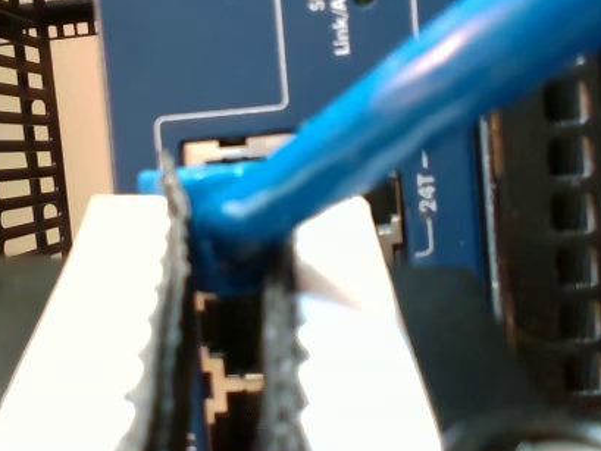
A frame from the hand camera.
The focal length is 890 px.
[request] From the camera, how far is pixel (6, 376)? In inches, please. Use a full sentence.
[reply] In camera coordinates, pixel (6, 376) has a depth of 2.9 in.
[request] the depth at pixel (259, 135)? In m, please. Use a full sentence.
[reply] Pixel (259, 135) appears at a camera distance of 0.111 m.
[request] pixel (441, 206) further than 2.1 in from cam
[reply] yes
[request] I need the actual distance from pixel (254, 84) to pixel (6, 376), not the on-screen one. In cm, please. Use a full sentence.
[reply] Going straight from pixel (254, 84) to pixel (6, 376) covers 5.1 cm.
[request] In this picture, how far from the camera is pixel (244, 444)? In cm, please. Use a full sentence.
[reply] Pixel (244, 444) appears at a camera distance of 11.4 cm.
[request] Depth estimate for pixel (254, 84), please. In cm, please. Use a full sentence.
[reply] Seen from the camera, pixel (254, 84) lies at a depth of 11.0 cm.
